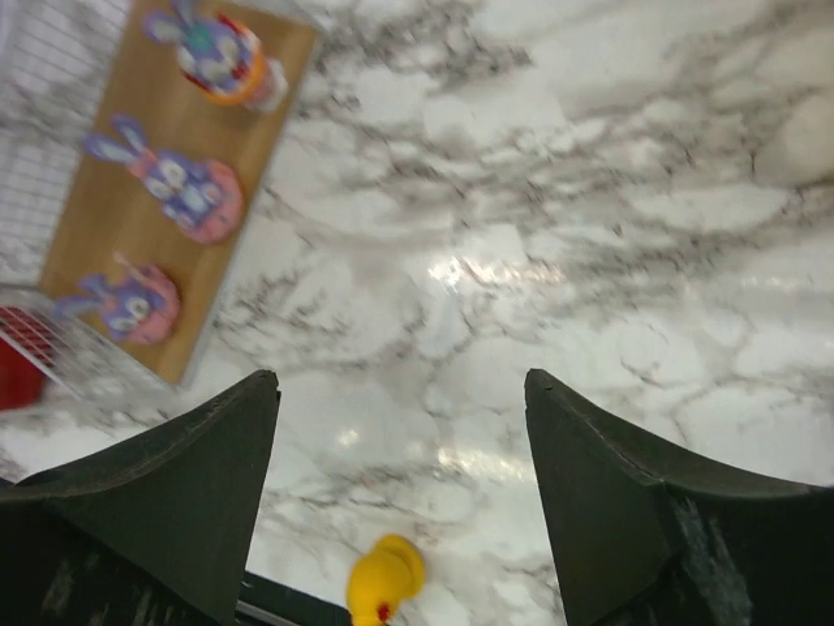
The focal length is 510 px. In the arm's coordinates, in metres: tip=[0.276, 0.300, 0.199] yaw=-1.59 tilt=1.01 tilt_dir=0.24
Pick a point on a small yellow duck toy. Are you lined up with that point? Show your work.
Small yellow duck toy: at (388, 574)
Where the gripper would land if it went straight down: (521, 370)
Error right in the picture ≈ -0.074 m
Error up in the picture ≈ -0.119 m
Picture right, in the arm's axes = (cos(yaw), sin(yaw)) = (cos(-1.59), sin(-1.59)) = (-0.019, -1.000)
Picture up, in the arm's axes = (-sin(yaw), cos(yaw)) = (1.000, -0.019)
Move = error right * picture right + error up * picture up = -0.074 * (-0.019, -1.000) + (-0.119) * (1.000, -0.019) = (-0.118, 0.076) m
Target = tip + move = (0.276, 0.300) + (-0.118, 0.076) = (0.158, 0.376) m
Length of the move = sqrt((-0.118)^2 + 0.076^2) = 0.140 m
Lined up (within 0.02 m)? 0.140 >= 0.02, so no
